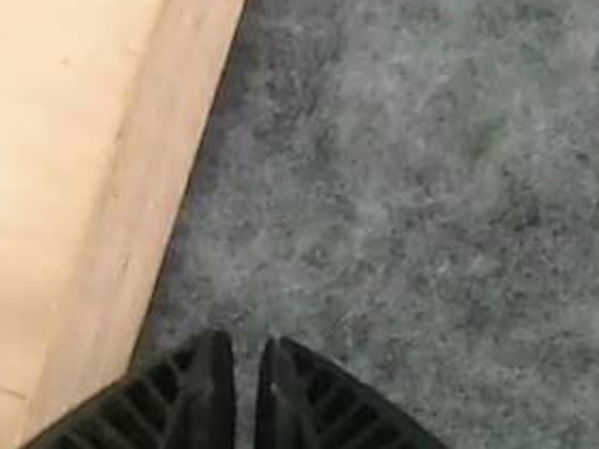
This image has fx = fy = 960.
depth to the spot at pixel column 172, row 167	13.4 cm
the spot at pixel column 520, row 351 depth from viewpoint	14.9 cm
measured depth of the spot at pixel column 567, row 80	15.5 cm
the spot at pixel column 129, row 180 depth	13.2 cm
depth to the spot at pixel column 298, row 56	14.4 cm
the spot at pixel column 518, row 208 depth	15.1 cm
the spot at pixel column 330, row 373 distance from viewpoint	11.7 cm
